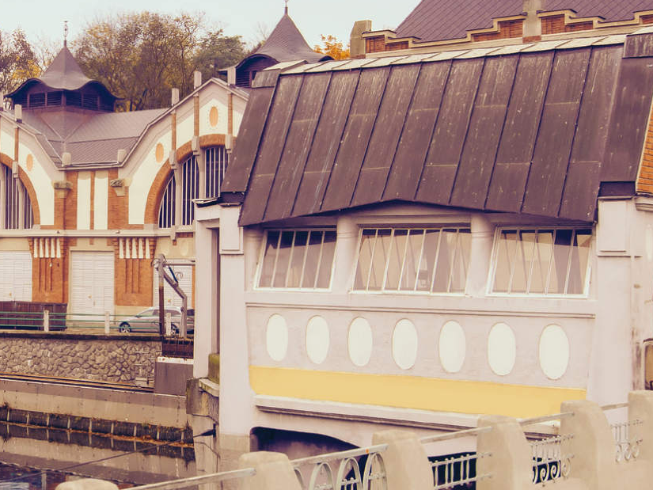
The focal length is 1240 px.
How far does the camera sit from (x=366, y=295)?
22.5 m

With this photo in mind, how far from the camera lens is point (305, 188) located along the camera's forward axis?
23.4 meters

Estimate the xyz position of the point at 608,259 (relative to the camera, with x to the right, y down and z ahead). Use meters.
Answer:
(4.34, 0.24, 20.70)

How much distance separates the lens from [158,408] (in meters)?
35.7

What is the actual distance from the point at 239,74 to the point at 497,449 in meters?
41.8

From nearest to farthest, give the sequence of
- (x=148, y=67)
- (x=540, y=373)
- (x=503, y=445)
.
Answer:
(x=503, y=445) → (x=540, y=373) → (x=148, y=67)

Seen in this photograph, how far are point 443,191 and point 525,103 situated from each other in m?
2.16

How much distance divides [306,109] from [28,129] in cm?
2888

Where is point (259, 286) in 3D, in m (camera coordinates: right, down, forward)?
(-1.30, 0.79, 23.82)

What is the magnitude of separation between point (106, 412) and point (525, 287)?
18.7m

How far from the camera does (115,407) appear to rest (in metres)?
36.6

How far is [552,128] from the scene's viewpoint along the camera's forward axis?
72.1 feet

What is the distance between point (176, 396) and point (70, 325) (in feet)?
24.7

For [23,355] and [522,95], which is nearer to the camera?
[522,95]

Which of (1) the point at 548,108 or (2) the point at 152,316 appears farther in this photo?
(2) the point at 152,316

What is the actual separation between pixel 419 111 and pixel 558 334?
16.3ft

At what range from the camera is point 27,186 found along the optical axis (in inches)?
2010

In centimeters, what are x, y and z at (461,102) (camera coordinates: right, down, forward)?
(232, -253, 2303)

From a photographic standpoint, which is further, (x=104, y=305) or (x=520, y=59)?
(x=104, y=305)

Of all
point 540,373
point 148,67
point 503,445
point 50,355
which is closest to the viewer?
point 503,445

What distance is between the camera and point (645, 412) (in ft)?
52.2

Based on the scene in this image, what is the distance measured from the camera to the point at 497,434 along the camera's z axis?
1244 centimetres

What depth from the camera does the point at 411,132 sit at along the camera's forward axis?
23089mm
